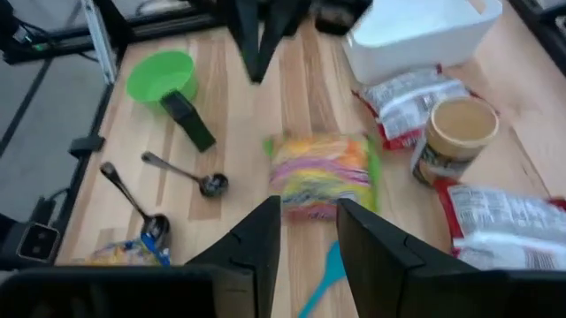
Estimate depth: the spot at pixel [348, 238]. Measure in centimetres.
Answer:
8.8 cm from the camera.
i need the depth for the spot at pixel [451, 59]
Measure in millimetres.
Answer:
Looks like 426 mm.
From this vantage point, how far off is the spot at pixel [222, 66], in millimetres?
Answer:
The camera is 529 mm from the spot at pixel [222, 66].
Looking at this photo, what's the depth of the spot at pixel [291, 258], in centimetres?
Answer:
Its depth is about 34.1 cm.
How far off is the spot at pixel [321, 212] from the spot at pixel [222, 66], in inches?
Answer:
Approximately 13.4 in.
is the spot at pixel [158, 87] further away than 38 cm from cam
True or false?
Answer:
True
